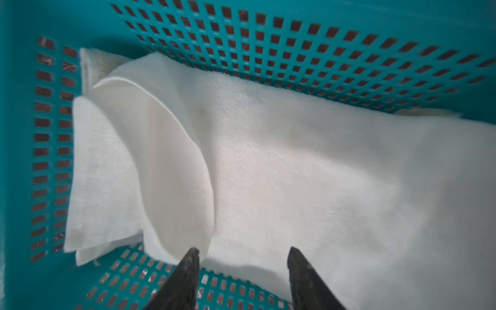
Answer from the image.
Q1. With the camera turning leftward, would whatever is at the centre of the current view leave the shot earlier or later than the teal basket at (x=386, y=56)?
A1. later

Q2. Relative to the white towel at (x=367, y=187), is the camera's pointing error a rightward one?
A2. no

